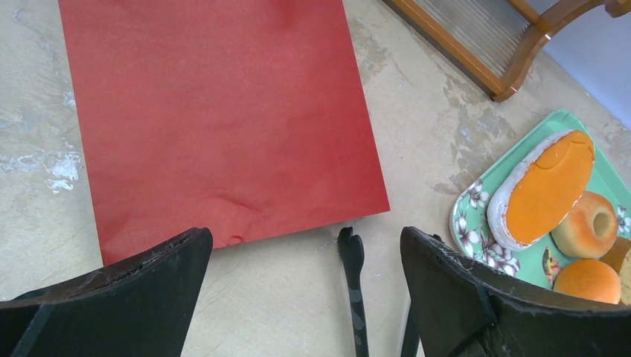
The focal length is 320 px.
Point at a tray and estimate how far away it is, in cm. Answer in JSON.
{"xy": [533, 264], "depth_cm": 39.3}
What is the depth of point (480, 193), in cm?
39.4
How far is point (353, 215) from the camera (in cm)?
28.9
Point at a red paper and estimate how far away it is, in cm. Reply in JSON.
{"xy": [226, 132], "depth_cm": 26.7}
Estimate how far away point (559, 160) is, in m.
0.387
